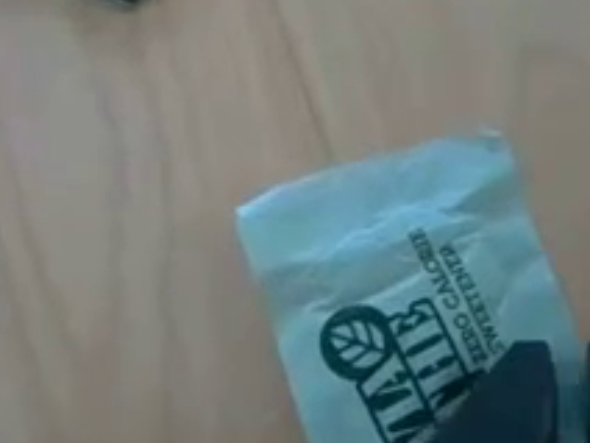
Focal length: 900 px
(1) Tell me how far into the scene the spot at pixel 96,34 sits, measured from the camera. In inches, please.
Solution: 4.0 inches
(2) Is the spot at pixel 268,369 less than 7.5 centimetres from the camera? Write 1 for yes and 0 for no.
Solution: 0
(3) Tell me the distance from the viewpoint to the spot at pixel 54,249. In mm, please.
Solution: 99 millimetres
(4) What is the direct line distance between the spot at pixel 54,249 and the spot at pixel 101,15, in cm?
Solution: 2.5 centimetres
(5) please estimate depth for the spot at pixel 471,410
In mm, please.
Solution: 81 millimetres
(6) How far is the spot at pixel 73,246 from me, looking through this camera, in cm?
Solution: 9.9 centimetres
